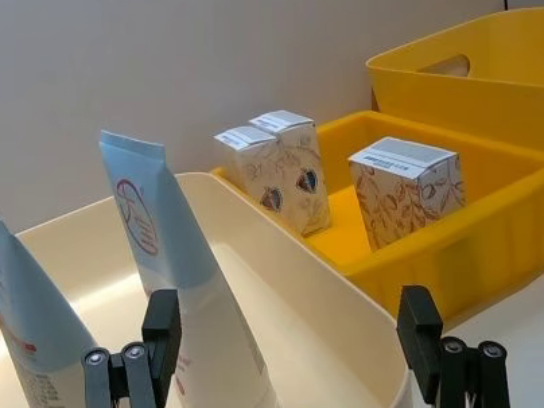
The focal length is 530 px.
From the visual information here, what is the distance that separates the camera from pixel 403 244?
295 millimetres

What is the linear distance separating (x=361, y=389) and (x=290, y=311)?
0.086 metres

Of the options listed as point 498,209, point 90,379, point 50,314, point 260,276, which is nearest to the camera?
point 90,379

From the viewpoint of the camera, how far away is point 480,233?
12.44 inches

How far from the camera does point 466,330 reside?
32.6cm

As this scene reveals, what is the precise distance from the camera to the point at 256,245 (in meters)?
0.384

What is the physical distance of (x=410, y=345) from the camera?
0.544ft

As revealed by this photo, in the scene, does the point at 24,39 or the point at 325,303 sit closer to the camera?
the point at 325,303

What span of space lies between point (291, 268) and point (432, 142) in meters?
0.190

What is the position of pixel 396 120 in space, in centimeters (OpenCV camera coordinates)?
(11.4, -7.7, 48.7)

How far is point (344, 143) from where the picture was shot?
1.733 ft

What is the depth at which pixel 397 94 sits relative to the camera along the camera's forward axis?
0.477 meters

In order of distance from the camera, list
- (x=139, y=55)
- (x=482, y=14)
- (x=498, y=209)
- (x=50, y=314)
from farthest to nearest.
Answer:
1. (x=482, y=14)
2. (x=139, y=55)
3. (x=498, y=209)
4. (x=50, y=314)

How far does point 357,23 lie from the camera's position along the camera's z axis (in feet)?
1.688

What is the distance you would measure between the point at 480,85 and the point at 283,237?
182 millimetres

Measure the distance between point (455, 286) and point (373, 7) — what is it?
30.8 centimetres

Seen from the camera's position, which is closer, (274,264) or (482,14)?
(274,264)

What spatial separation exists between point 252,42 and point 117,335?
278 millimetres

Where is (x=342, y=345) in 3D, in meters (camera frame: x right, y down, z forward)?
(0.039, 0.078, 0.290)

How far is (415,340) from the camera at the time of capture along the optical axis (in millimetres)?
161

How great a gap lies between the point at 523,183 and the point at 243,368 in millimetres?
202

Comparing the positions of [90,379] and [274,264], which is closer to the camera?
[90,379]

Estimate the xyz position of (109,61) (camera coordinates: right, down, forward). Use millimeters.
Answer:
(-134, -118, 437)
